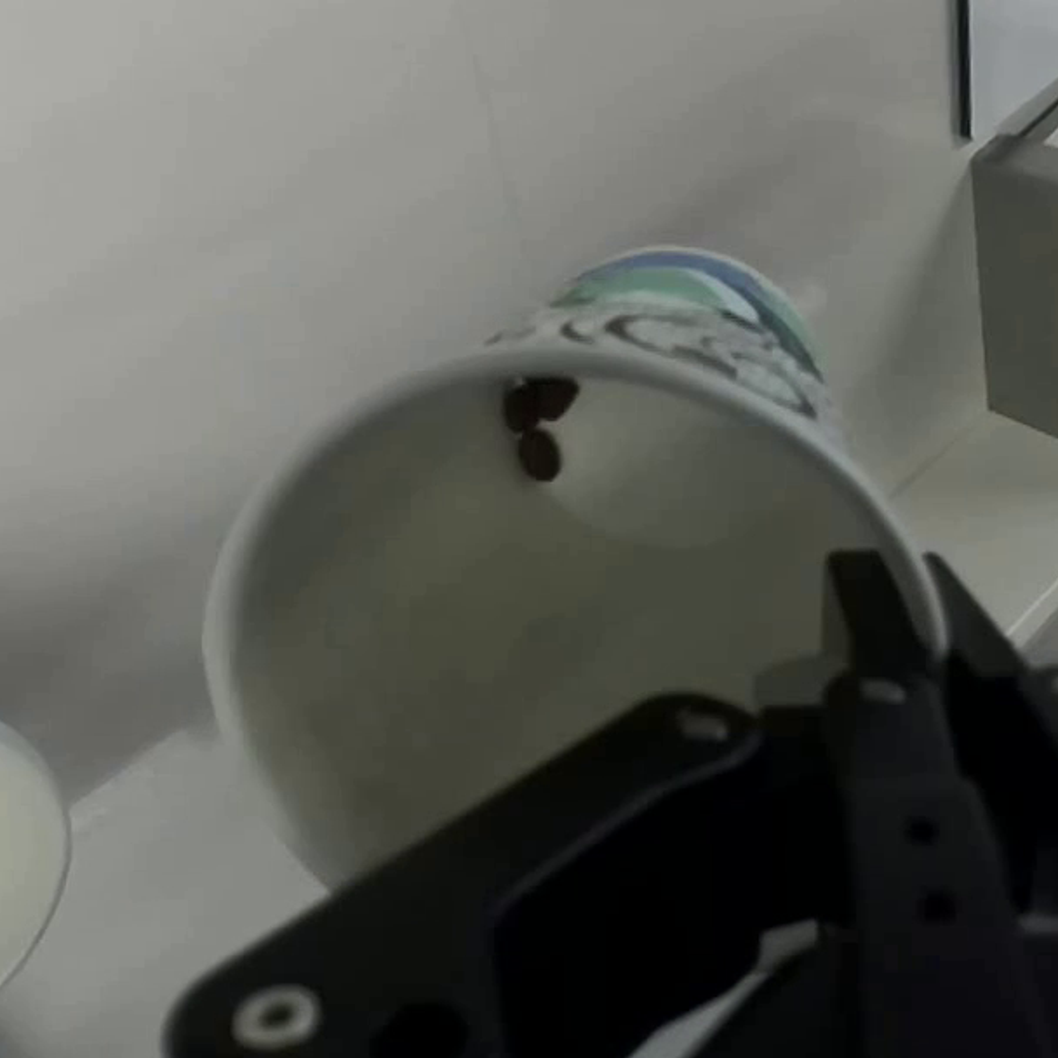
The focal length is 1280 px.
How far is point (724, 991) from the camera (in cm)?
12.0
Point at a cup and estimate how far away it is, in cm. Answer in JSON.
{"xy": [533, 549], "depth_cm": 21.7}
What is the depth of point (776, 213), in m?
0.51
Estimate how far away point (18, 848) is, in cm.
25.9
